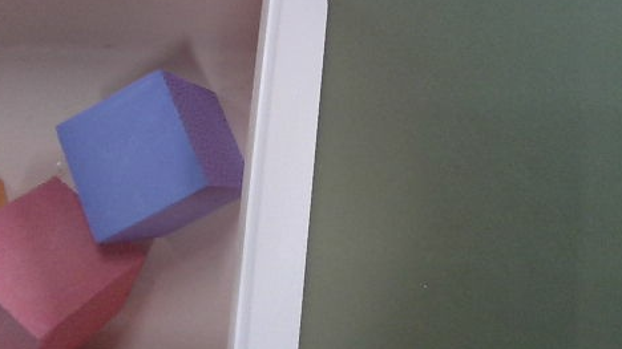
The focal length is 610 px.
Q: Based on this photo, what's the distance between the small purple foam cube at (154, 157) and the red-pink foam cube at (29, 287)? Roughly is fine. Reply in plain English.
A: In the real scene, the small purple foam cube at (154, 157) and the red-pink foam cube at (29, 287) are separated by 0.08m, point to point.
